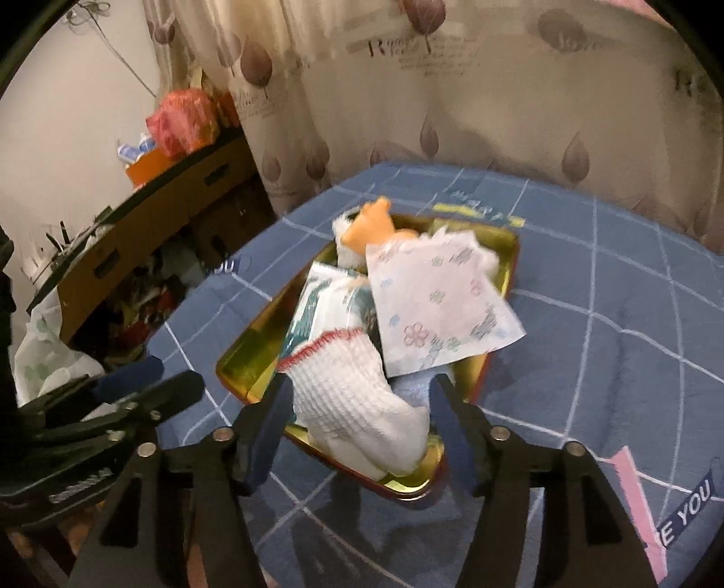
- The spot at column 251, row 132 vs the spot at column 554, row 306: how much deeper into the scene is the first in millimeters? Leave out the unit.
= 345
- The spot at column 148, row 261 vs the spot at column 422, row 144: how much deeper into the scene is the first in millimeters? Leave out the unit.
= 318
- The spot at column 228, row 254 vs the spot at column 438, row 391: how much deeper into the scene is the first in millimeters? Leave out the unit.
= 752
